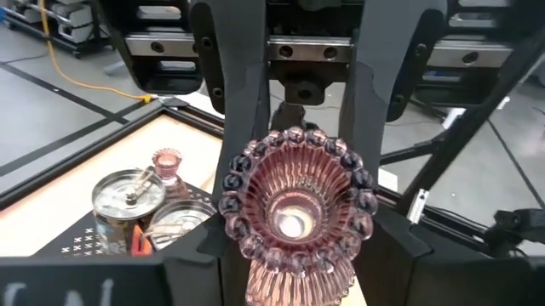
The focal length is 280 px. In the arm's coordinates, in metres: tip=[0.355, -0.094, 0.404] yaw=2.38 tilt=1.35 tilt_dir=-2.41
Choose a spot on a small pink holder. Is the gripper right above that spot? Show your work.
Small pink holder: at (166, 166)
Going straight down, the gripper lands: below the picture
Offset right in the picture ≈ -0.101 m
Offset up in the picture ≈ 0.198 m
Picture right, in the arm's axes = (cos(yaw), sin(yaw)) = (cos(2.38), sin(2.38)) = (-0.724, 0.690)
Picture up, in the arm's axes = (-sin(yaw), cos(yaw)) = (-0.690, -0.724)
Move = offset right * picture right + offset up * picture up = -0.101 * (-0.724, 0.690) + 0.198 * (-0.690, -0.724) = (-0.063, -0.213) m
New position = tip + move = (0.355, -0.094) + (-0.063, -0.213) = (0.292, -0.307) m
Length of the move = sqrt((-0.063)^2 + (-0.213)^2) = 0.222 m
Lined up (within 0.02 m)? 0.222 >= 0.02, so no
